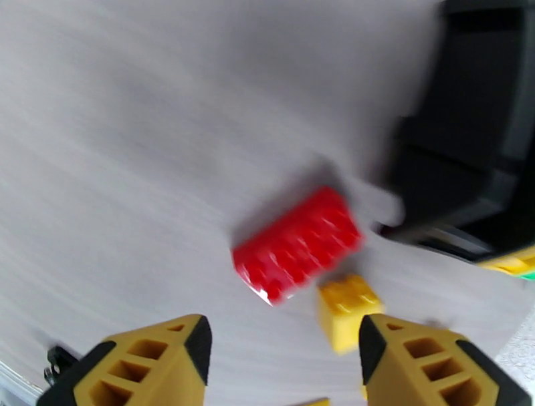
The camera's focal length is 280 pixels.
Q1. Do you need to move left to be aligned with the red lego located at (311, 238)?
A1. Nope

Q2. How far does the TCP still need to travel forward to reach the level of the red lego located at (311, 238)? I need it in inches. A rough figure will do.
A2. Roughly 2 in

